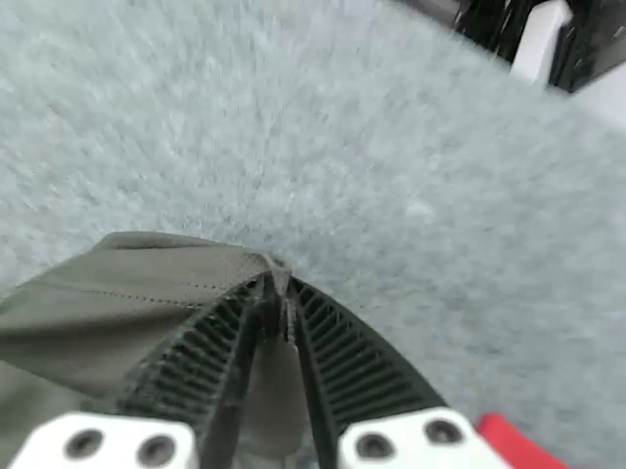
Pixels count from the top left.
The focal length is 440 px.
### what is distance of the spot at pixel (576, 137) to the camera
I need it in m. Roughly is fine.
Its depth is about 0.27 meters.

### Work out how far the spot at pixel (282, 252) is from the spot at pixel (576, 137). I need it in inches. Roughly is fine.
I get 8 inches.

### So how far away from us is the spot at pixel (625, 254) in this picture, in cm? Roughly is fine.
26 centimeters, roughly.

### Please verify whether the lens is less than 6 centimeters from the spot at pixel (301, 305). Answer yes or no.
no

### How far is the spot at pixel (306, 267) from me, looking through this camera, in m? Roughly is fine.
Looks like 0.23 meters.

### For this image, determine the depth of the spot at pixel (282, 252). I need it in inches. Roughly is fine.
Looks like 9 inches.

